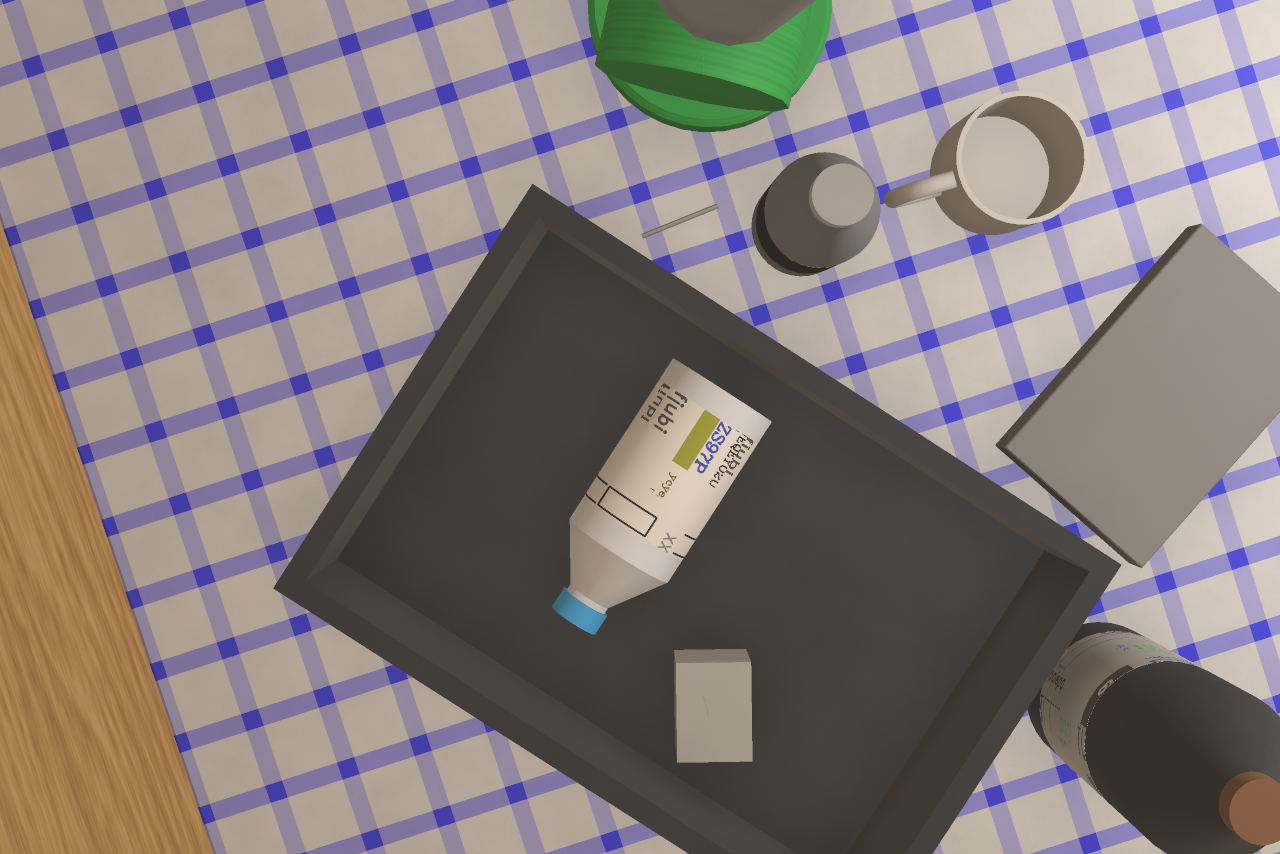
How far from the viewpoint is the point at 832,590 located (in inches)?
47.02

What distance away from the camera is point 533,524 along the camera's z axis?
1.192 m

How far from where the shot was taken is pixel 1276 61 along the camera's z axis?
1.188 meters

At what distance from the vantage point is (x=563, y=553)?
1.193 meters

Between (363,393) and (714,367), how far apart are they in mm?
211

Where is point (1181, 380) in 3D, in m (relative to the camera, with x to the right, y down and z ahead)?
(0.317, -0.027, 1.162)

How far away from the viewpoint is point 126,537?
3.916 feet

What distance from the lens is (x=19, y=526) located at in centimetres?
203.5

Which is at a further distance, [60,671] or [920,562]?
[60,671]

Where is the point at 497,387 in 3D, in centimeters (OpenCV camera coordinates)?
(-8.5, -2.4, 118.9)

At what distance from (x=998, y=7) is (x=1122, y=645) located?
385 mm

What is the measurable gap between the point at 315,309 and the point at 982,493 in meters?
0.411

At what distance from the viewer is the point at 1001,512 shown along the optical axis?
107.6 centimetres

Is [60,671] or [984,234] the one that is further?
[60,671]

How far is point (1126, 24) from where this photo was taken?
118.6cm

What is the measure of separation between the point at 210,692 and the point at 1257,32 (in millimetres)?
743

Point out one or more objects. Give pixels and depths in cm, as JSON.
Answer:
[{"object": "block", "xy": [713, 705], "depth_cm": 114.4}, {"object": "box", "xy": [1158, 397], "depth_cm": 116.2}]
